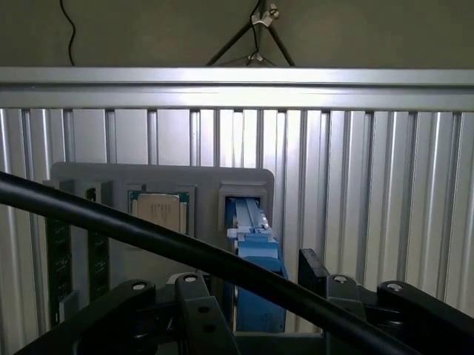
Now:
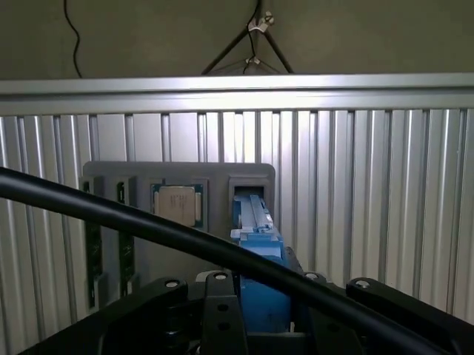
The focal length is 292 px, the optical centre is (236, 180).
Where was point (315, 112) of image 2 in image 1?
[328, 112]
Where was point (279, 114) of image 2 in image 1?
[285, 113]
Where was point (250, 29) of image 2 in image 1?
[254, 22]
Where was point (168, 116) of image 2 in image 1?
[156, 113]
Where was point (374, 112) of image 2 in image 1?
[395, 113]
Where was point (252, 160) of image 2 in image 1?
[253, 165]
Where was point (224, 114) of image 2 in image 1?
[221, 111]
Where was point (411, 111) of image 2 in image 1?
[439, 113]
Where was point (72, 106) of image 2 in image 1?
[44, 98]
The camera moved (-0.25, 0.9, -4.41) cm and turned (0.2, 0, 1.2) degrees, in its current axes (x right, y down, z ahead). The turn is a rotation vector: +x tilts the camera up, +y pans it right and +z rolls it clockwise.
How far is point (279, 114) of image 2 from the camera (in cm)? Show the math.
Match in image 1: (285, 113)
Lens distortion: small
Without the rotation = (285, 113) rotated by (-0.2, 0, -1.2) degrees = (284, 113)
Shift in x = 284 − 279 = 5 px, too small to triangulate
Depth ≈ 31.3 cm
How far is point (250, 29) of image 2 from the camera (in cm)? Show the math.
Match in image 1: (254, 22)
Lens distortion: small
Without the rotation = (254, 22) rotated by (-0.2, 0, -1.2) degrees = (251, 23)
Shift in y = 23 − 29 = -6 px, too small to triangulate
Depth ≈ 73.2 cm
